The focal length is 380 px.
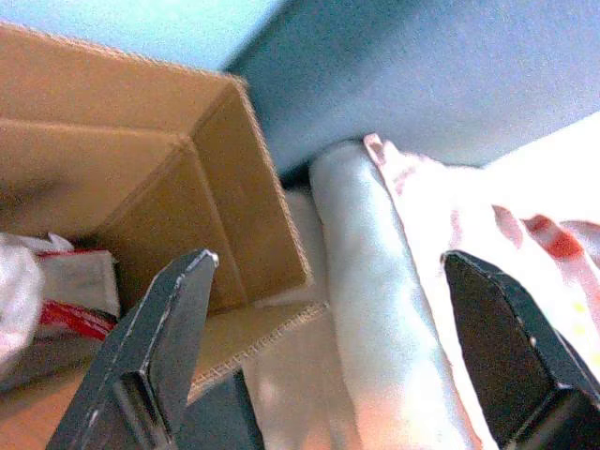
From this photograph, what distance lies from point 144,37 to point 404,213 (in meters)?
0.272

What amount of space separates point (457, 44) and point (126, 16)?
0.252 meters

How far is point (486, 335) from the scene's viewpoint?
0.085m

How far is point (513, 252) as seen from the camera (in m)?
0.419

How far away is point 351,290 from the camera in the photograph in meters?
0.366

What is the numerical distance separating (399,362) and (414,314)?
42 mm

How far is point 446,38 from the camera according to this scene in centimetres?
29.3

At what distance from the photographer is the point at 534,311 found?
3.02 inches

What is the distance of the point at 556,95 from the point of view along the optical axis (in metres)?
0.485

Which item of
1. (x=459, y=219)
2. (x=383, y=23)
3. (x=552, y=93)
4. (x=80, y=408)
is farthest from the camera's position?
(x=552, y=93)

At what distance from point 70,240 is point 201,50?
11.66 inches

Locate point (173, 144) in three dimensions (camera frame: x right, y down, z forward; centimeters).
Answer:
(-12.1, -7.3, 36.3)

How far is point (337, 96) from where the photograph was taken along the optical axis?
33.7cm

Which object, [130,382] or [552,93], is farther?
[552,93]

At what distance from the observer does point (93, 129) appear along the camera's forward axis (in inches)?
11.71

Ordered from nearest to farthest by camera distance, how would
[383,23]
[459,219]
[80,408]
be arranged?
[80,408] → [383,23] → [459,219]

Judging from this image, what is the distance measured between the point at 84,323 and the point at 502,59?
19.09 inches

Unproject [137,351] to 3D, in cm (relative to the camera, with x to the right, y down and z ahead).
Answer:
(-2.9, 2.3, 6.8)

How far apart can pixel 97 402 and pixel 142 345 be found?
0.036ft

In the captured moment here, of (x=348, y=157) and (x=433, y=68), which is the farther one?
(x=348, y=157)

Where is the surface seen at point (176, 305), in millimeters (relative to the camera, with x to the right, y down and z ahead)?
(-26, 17, 79)

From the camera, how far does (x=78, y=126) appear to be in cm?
28.8

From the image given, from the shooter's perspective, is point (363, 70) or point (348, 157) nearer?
point (363, 70)
